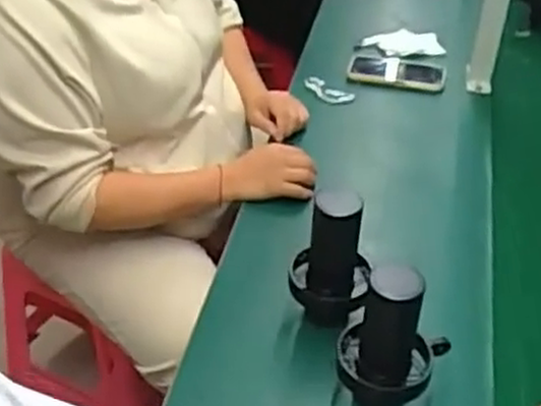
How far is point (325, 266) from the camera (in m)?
0.882
